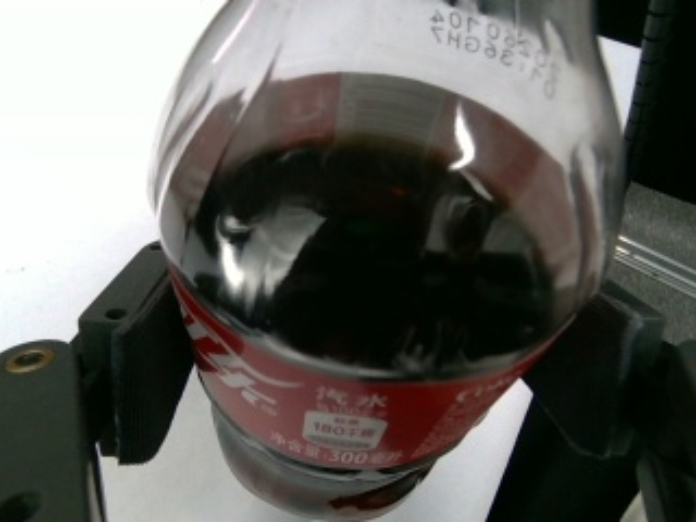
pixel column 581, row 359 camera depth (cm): 8.6
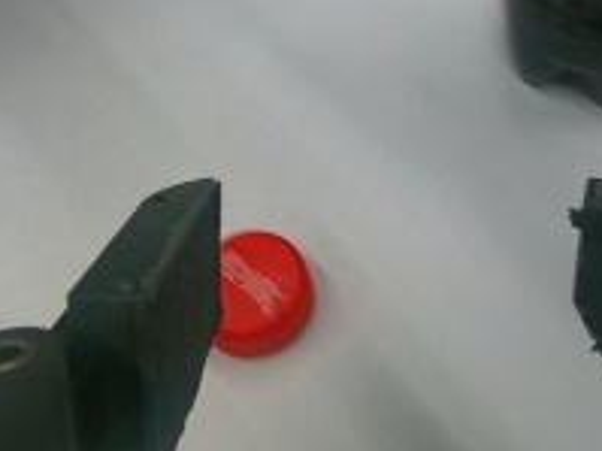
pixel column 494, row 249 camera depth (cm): 16.6
